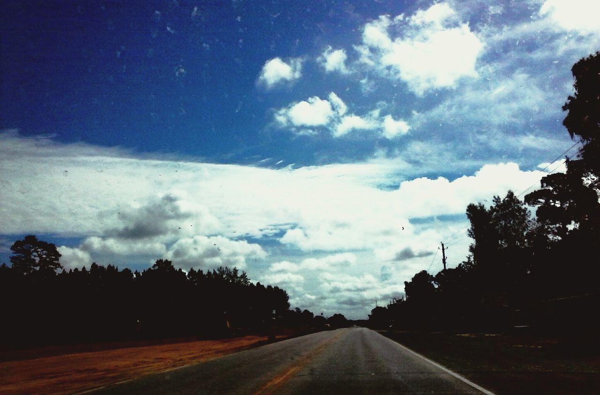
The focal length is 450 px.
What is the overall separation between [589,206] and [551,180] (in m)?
11.0

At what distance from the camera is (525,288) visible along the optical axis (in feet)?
202

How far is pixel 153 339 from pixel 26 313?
15.3 meters

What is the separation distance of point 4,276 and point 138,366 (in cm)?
4121

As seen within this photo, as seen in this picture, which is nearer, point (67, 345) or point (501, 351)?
point (501, 351)

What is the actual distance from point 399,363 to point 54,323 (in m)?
49.3

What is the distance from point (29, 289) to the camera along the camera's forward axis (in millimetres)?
51719

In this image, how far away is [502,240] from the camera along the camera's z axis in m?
57.6

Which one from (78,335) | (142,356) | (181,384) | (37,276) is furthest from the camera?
(37,276)

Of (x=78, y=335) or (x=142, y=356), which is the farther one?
(x=78, y=335)

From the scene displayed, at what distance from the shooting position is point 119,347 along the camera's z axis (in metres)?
41.9

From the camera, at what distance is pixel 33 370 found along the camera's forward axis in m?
21.2

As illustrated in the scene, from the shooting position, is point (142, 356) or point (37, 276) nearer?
point (142, 356)

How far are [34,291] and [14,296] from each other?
2.89 m

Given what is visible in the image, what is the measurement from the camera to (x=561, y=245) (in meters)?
46.9

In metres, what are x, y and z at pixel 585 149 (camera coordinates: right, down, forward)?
(19.68, -3.28, 30.94)

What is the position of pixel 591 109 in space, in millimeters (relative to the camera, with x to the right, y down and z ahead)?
(19743, -5978, 30344)

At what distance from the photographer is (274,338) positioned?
52094mm

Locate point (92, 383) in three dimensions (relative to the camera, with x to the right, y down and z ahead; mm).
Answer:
(-6555, 5875, 14141)

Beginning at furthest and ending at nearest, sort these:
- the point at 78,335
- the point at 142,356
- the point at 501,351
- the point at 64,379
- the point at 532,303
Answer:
the point at 78,335 > the point at 532,303 > the point at 142,356 > the point at 501,351 > the point at 64,379

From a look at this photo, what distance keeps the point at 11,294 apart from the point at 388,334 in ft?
148

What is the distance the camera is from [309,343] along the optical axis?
3691 cm

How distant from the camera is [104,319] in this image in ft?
195
